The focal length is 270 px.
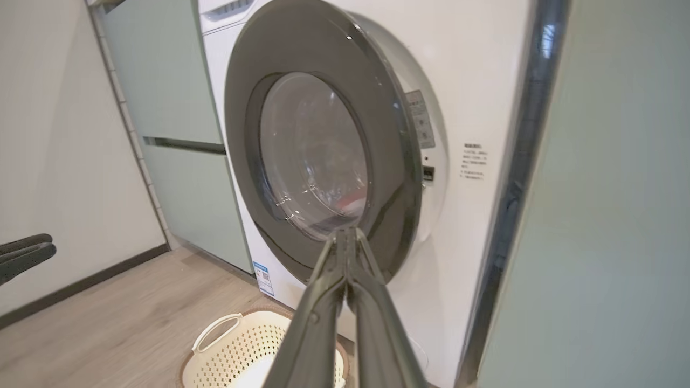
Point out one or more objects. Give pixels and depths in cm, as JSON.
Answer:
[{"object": "washing machine door", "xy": [312, 156], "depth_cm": 52.9}, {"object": "clothes", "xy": [353, 205], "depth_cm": 50.0}, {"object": "floor", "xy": [124, 312], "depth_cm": 79.3}]

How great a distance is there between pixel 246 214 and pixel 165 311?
0.43m

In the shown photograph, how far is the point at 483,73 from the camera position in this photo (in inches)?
11.79

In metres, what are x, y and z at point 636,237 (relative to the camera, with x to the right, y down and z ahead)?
(0.326, 0.050, 0.279)

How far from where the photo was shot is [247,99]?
50.9cm

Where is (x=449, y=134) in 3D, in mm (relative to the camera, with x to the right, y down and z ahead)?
(136, -76, 342)

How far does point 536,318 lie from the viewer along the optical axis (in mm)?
372

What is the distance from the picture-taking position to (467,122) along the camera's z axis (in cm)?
32.6

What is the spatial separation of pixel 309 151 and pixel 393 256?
10.41 inches

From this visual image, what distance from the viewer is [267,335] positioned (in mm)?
608

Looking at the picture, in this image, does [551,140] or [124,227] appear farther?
[124,227]

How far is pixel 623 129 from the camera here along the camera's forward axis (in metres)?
0.26

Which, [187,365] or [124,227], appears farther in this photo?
[124,227]

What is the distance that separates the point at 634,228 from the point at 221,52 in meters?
0.69

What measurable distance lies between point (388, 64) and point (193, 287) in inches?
37.34

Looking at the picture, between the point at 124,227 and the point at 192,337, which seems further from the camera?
the point at 124,227

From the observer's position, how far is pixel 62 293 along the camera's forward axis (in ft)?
2.77

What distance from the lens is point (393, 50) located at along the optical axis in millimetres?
347
